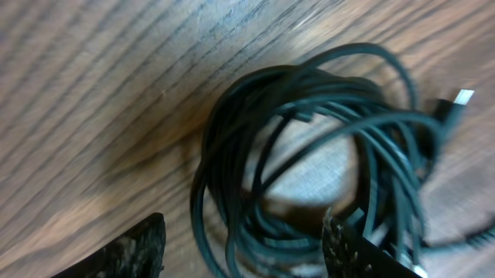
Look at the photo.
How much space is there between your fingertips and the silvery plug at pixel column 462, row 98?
4.8 in
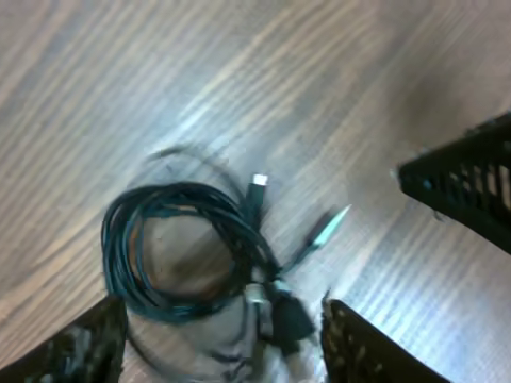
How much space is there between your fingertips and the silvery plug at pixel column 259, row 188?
6.2 in
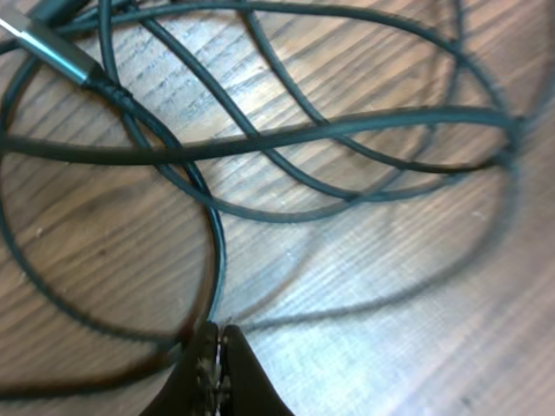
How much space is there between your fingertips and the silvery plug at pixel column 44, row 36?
4.6 in
